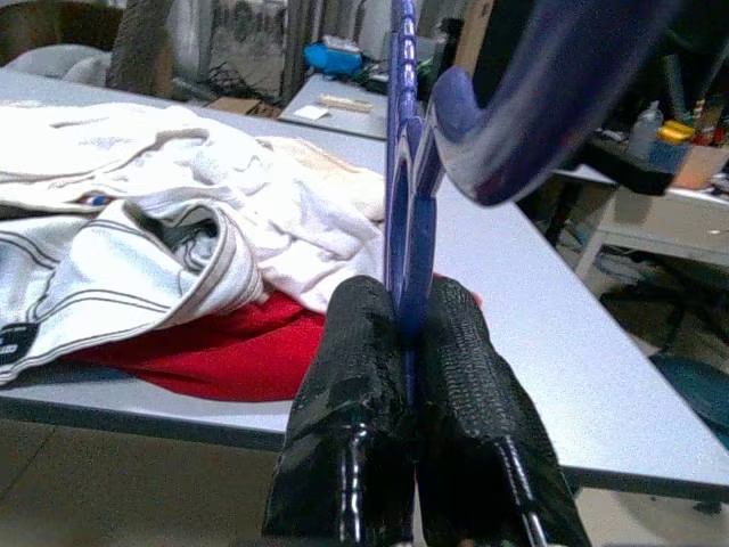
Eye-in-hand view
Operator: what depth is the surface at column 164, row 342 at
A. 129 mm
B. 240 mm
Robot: B
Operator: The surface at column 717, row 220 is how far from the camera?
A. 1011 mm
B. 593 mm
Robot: A
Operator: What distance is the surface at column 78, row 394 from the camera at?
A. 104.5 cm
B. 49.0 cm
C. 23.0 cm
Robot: C
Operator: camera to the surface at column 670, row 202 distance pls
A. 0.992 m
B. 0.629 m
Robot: A
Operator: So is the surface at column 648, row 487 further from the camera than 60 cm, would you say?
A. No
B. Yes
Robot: A
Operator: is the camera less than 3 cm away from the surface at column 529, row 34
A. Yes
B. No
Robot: B
